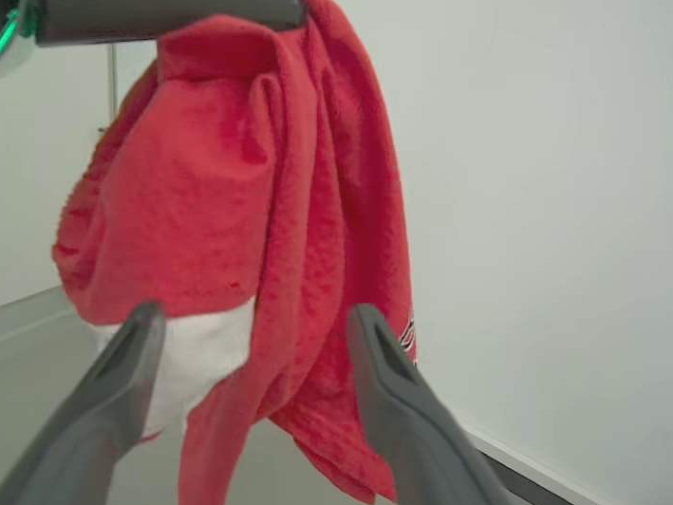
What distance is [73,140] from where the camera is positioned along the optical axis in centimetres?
67.5

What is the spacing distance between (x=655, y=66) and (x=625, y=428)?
0.33 m

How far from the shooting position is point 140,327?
0.09m

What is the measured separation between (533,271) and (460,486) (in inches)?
18.48

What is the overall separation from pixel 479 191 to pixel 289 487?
375 mm

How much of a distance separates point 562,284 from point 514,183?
4.32 inches

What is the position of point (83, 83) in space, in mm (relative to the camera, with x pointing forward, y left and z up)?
(662, 378, 256)

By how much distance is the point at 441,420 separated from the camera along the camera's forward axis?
0.262 ft

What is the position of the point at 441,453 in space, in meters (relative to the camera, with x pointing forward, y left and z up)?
(0.074, -0.016, -0.032)

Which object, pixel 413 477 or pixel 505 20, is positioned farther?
pixel 505 20

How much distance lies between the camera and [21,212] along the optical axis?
0.64 meters

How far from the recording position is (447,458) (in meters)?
0.07

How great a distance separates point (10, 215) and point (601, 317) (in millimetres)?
756

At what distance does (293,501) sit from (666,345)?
0.39m

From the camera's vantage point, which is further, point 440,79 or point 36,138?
point 36,138

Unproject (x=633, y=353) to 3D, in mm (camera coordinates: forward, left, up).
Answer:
(471, -276, -96)

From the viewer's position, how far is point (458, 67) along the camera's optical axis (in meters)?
0.50

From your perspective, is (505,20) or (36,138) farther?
(36,138)

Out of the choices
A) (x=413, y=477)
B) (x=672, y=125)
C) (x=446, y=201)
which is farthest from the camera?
(x=446, y=201)

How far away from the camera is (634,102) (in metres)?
0.43

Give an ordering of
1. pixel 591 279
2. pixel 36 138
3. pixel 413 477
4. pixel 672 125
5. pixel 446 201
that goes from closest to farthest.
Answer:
pixel 413 477, pixel 672 125, pixel 591 279, pixel 446 201, pixel 36 138

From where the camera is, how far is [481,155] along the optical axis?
0.50 m

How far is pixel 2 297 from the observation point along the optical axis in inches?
26.01
